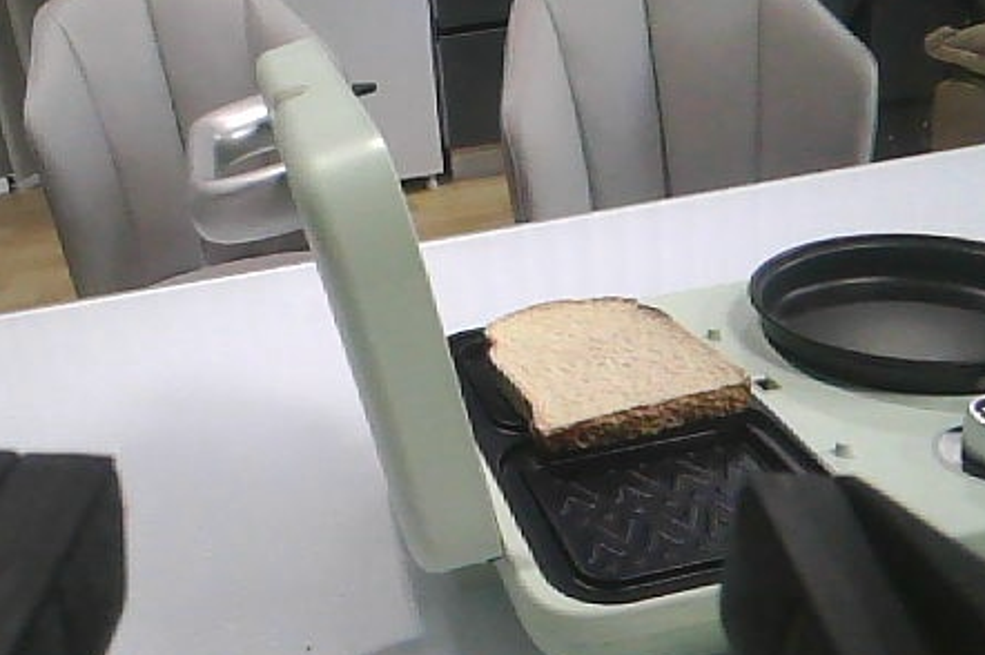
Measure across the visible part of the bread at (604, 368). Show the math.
Real span ≈ 10.4 cm
Edges: (506, 388), (709, 347)
Span in pixels = √((709 - 506)² + (388 - 347)²) = 207 px
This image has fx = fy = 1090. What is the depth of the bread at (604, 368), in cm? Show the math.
Distance = focal length × real span / span in pixels = 1090 × 10.4 / 207 = 54.8 cm
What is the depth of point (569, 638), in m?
0.404
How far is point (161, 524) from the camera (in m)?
0.583
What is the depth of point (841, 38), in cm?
134.8
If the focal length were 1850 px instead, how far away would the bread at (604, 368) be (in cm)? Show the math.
Distance = focal length × real span / span in pixels = 1850 × 10.4 / 207 = 92.9 cm
